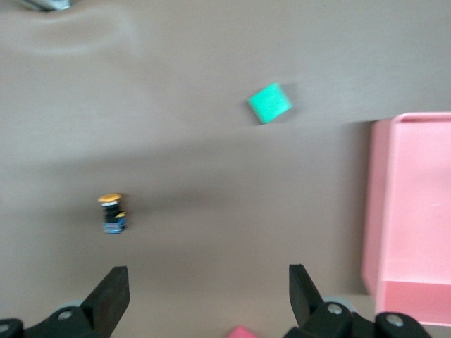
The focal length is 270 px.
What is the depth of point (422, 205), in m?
0.486
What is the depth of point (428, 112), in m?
0.455
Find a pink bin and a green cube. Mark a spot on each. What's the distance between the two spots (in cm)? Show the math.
Pink bin: at (406, 264), depth ≈ 51.1 cm
Green cube: at (270, 102), depth ≈ 44.4 cm
Offset across the image ≈ 39.5 cm
Depth offset = 51.1 − 44.4 = 6.7 cm
Straight-line distance = √(offset across the image² + depth offset²) = √(39.5² + 6.7²) = 40.1 cm
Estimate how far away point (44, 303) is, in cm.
66.8
